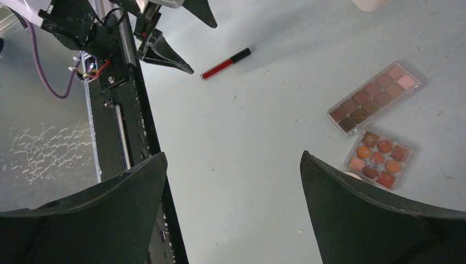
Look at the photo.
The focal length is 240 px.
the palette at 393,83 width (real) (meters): 0.05
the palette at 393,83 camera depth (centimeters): 35
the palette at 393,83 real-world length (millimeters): 134
